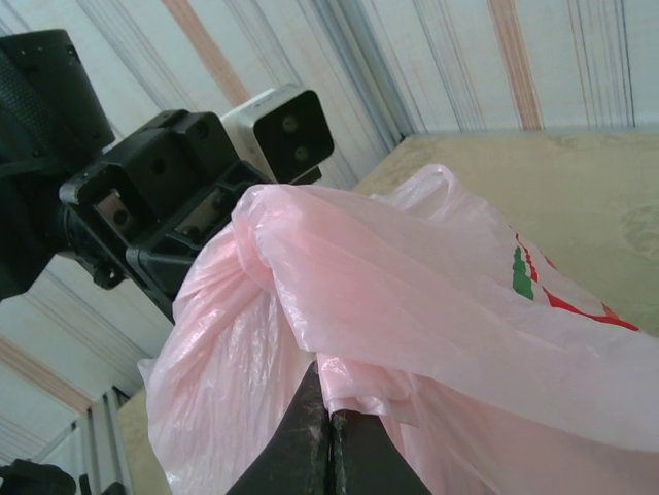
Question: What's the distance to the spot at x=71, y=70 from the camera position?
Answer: 20 cm.

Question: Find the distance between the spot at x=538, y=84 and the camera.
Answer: 59 cm.

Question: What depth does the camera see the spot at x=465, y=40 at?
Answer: 63 cm.

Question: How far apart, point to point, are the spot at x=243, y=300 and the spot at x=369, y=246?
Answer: 4 cm.

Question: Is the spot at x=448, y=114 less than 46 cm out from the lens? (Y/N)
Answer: N.

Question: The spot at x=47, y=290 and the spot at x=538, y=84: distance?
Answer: 79 cm.

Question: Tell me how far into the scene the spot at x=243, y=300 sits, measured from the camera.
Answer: 12 cm.

